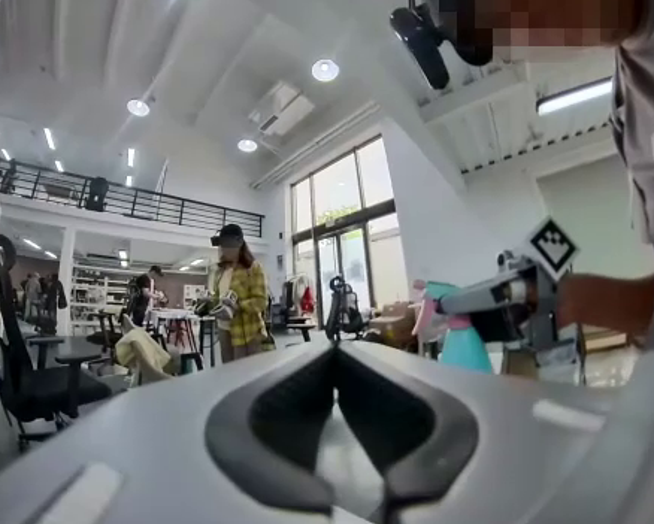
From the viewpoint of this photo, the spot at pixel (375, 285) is 5.00 metres away.
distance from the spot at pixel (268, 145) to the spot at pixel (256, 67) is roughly 2.30 metres
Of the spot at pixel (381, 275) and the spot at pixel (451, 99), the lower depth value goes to the spot at pixel (451, 99).
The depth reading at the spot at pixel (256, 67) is 3.89 metres.
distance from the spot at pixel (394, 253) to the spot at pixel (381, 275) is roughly 0.58 metres
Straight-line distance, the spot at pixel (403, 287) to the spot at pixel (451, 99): 3.58 metres.
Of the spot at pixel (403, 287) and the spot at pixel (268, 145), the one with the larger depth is the spot at pixel (268, 145).
